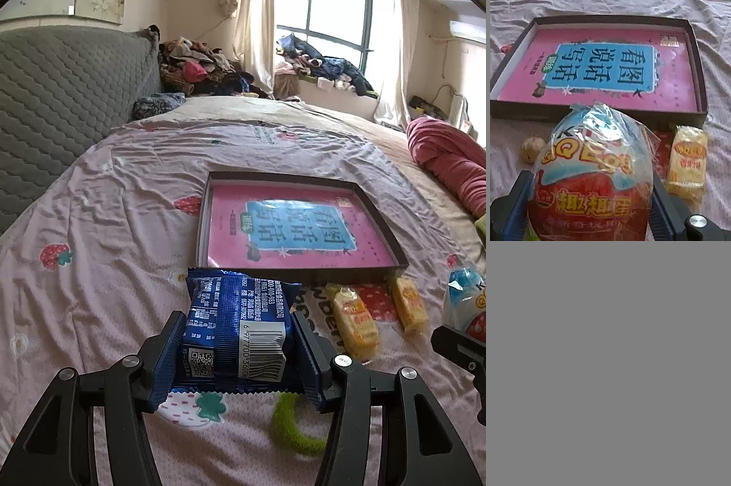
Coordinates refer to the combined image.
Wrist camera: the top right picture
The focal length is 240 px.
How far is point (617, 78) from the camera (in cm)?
35.1
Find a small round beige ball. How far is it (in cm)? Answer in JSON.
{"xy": [532, 148], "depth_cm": 27.1}
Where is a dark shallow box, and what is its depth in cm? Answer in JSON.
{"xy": [544, 109], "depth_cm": 30.0}
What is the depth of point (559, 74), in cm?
37.2
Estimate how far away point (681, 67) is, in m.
0.348
